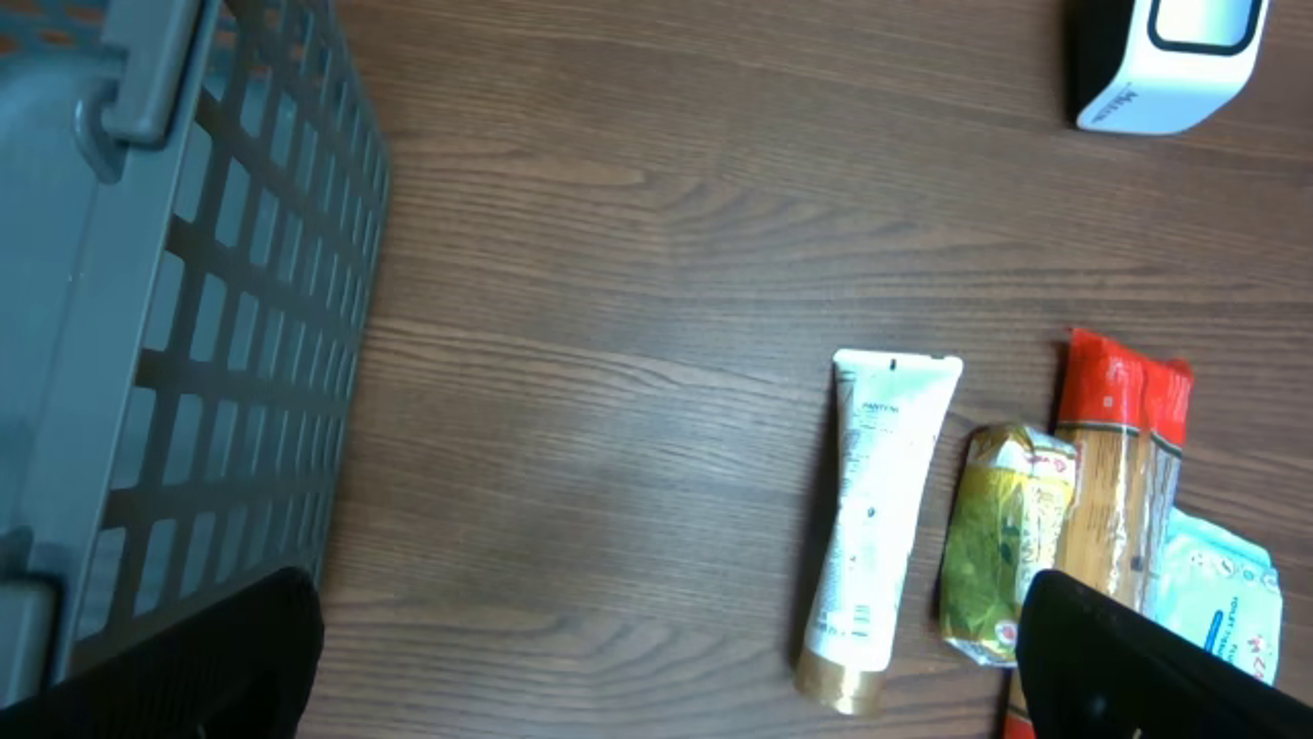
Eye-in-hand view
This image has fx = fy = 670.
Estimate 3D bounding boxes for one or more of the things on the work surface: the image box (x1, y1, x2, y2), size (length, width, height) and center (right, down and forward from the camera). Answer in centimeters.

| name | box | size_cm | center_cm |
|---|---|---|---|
| white tube | [798, 349, 962, 712] | [20.3, 6.0, 5.0] | [12.3, 8.9, 39.4] |

